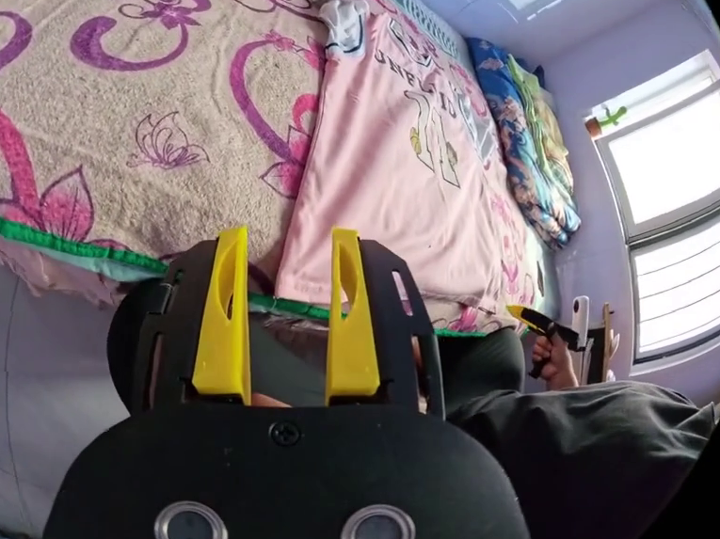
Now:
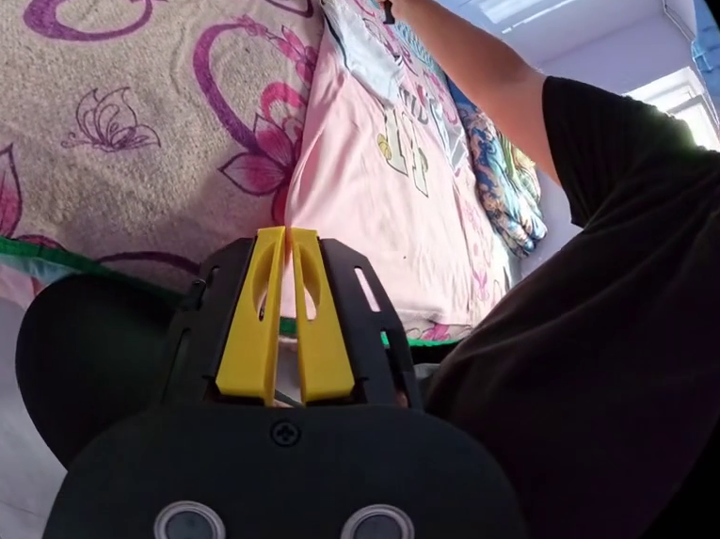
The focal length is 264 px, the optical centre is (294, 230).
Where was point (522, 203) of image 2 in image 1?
[555, 195]
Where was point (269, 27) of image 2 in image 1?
[295, 40]
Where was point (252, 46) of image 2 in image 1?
[281, 61]
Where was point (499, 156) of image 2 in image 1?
[529, 147]
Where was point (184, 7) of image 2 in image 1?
[216, 30]
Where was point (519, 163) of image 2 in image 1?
[550, 153]
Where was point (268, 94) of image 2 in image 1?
[299, 106]
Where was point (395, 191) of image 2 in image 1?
[422, 186]
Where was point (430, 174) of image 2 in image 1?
[459, 168]
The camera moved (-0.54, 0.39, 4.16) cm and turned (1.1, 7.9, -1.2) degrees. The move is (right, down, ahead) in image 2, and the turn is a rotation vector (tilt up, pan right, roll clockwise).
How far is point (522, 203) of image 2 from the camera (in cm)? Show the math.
Same point in image 1: (555, 195)
Lens distortion: too large to triangulate
Estimated depth ≈ 102.6 cm
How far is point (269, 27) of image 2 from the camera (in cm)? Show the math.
Same point in image 1: (295, 40)
Lens distortion: too large to triangulate
Estimated depth ≈ 36.1 cm
